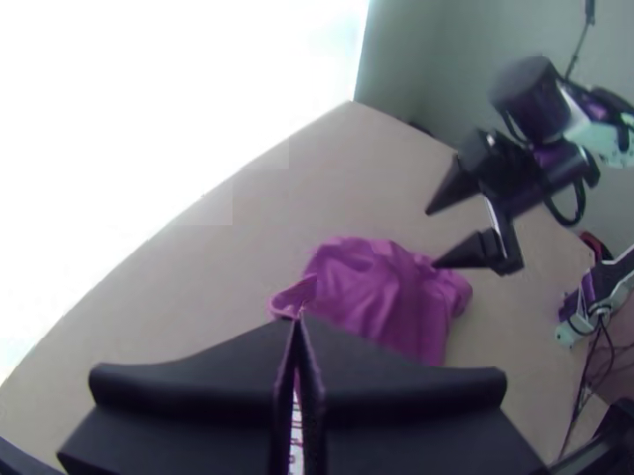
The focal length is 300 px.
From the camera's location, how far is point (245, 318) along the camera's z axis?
0.378 meters

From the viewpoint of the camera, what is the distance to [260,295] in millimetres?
402

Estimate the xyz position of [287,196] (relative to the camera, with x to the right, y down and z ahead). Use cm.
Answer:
(-5.0, -7.0, 51.2)

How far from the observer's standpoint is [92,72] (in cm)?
35.5

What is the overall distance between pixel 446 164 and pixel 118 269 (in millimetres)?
663

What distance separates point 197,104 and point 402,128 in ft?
1.567

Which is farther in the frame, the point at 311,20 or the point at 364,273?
the point at 311,20

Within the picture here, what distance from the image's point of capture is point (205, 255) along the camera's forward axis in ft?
1.411

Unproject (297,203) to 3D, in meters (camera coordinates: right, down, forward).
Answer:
(-0.033, -0.057, 0.504)

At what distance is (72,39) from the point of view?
28.4 centimetres

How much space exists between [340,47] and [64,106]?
80.2 centimetres

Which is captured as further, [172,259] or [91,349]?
[172,259]

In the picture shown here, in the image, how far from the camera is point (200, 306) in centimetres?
38.2

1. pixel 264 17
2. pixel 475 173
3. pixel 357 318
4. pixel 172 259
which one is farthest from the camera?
pixel 264 17

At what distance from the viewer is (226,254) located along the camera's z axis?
43.5 cm

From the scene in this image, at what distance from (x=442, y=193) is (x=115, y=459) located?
0.373 meters

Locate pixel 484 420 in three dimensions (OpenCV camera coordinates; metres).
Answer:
(0.028, 0.030, 0.038)

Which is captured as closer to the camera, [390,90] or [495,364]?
[495,364]

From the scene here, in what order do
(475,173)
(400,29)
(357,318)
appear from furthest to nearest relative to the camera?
(400,29), (357,318), (475,173)

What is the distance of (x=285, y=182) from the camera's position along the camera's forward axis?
1.745ft

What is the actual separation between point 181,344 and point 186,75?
521mm

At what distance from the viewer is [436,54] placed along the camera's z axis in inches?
55.90

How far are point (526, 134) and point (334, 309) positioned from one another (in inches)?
10.73
